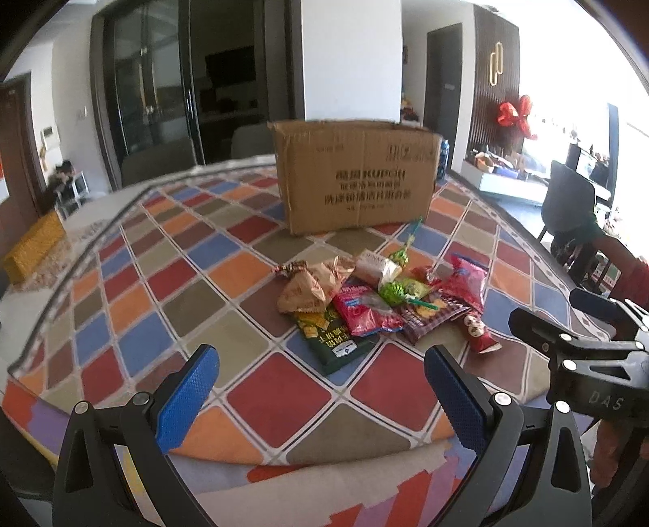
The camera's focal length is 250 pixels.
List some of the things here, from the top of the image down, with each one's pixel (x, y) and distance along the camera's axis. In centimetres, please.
1. gray chair: [248, 140]; 73.4 cm
2. blue can: [444, 154]; 50.3 cm
3. gray chair: [156, 161]; 76.4 cm
4. brown cardboard box: [332, 175]; 30.3 cm
5. green lollipop: [400, 257]; 28.6 cm
6. red candy wrapper: [467, 284]; 24.9 cm
7. green lollipop: [393, 293]; 24.2 cm
8. red candy wrapper: [363, 310]; 22.7 cm
9. dark green snack packet: [326, 334]; 21.8 cm
10. red candy wrapper: [479, 338]; 19.6 cm

